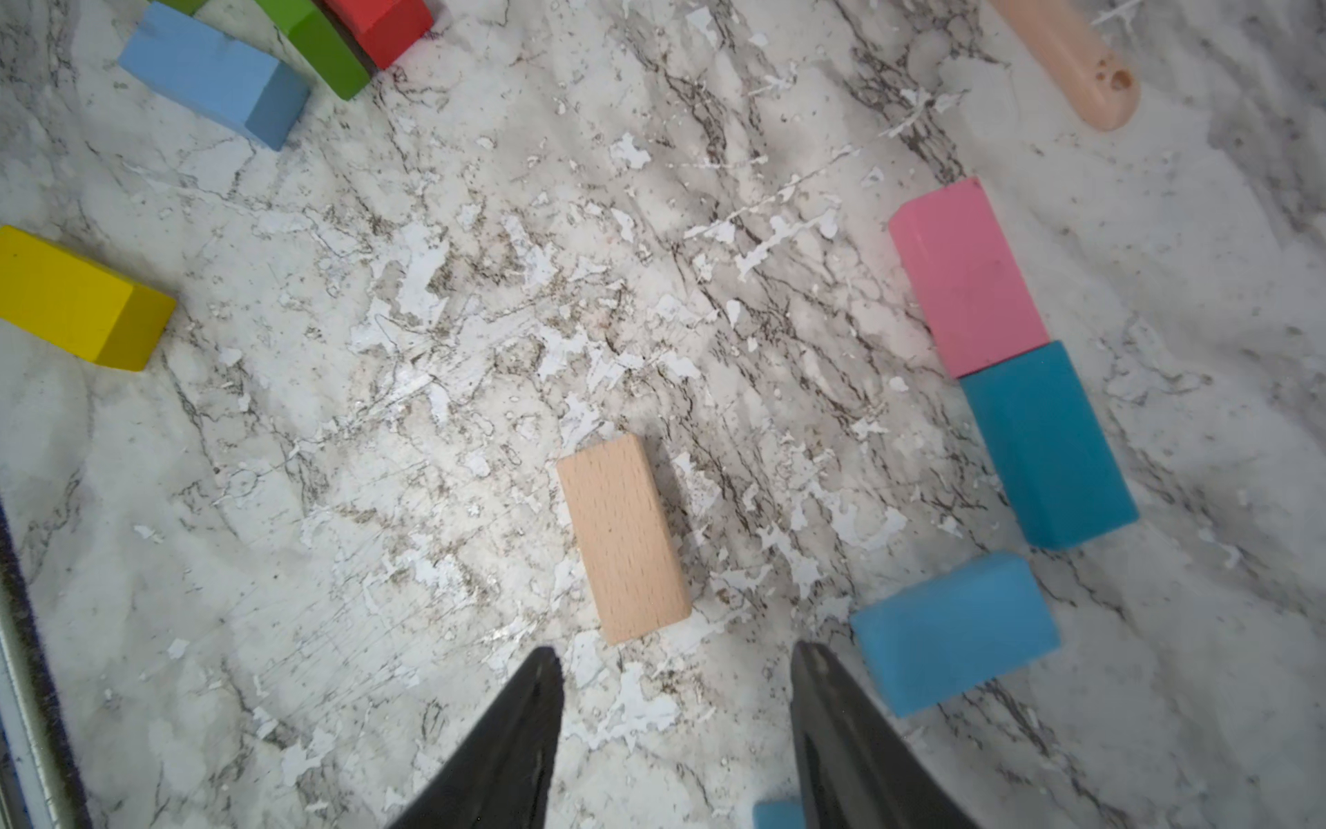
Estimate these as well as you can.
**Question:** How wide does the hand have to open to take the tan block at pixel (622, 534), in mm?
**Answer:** 30 mm

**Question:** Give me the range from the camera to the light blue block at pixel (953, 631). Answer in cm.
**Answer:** 14.8 cm

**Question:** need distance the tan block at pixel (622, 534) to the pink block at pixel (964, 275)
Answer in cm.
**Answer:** 14.3 cm

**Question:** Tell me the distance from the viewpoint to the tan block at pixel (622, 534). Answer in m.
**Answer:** 0.153 m

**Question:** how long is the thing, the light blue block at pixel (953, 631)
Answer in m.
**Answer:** 0.059 m

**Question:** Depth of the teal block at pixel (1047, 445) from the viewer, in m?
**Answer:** 0.154 m

